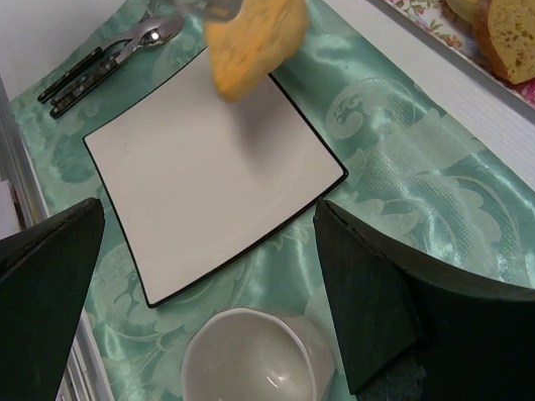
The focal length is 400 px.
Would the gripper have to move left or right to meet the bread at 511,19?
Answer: right
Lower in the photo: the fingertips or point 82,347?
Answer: point 82,347
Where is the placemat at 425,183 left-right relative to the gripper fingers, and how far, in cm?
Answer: right 16.7 cm
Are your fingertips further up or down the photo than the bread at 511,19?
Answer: down
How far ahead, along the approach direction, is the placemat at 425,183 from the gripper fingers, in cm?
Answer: 10.8 cm
